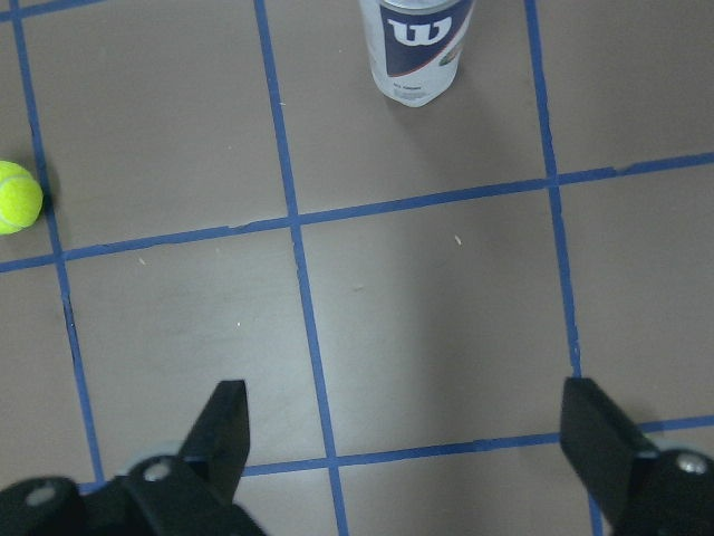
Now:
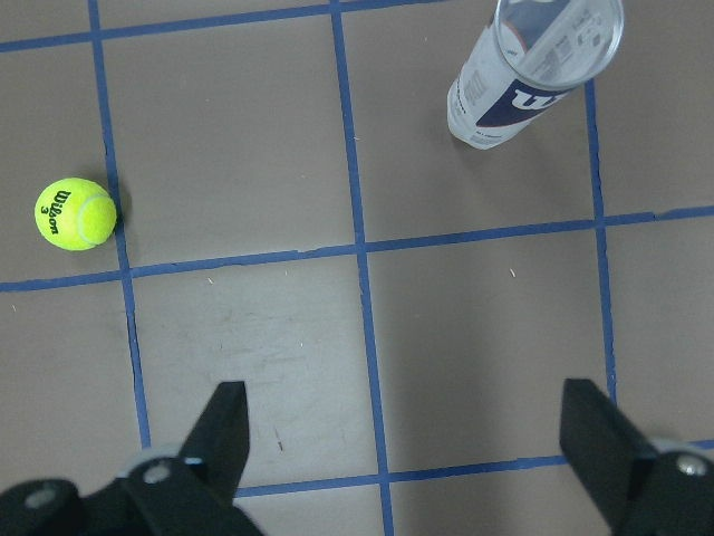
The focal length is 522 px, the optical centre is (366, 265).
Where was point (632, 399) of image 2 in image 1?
[596, 373]
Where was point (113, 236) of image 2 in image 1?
[42, 219]
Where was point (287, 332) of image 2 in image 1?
[223, 311]
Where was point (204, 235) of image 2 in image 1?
[134, 214]
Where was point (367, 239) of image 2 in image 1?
[300, 211]
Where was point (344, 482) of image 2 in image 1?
[290, 467]
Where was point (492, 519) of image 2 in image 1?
[448, 505]
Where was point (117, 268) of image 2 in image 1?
[50, 252]
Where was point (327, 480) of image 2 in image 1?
[272, 465]
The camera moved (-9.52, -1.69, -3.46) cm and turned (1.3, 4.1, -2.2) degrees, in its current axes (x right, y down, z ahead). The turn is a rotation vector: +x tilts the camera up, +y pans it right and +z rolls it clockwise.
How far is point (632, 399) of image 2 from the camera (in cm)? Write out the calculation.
Match in image 1: (596, 373)
Lens distortion: small
With the camera's turn undone = (596, 373) rotated by (-1.3, -4.1, 2.2) degrees = (549, 390)
Parallax in x = 549 - 632 = -83 px
Pixels from centre = 549 - 366 = 183 px
Depth = (focal length · move right - pixels from centre · move ahead) / parallax = (522 · (-9.52) - 183 · (-3.46)) / (-83) = (-4969.44 - (-633.18)) / (-83) = -4336.26 / (-83) = 52.2 cm
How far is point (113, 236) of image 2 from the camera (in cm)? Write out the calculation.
Match in image 1: (42, 219)
Lens distortion: small
With the camera's turn undone = (42, 219) rotated by (-1.3, -4.1, 2.2) degrees = (-10, 215)
Parallax in x = -10 - 113 = -123 px
Pixels from centre = -10 - 366 = -376 px
Depth = (focal length · move right - pixels from centre · move ahead) / parallax = (522 · (-9.52) - (-376) · (-3.46)) / (-123) = (-4969.44 - 1300.96) / (-123) = -6270.4 / (-123) = 51.0 cm
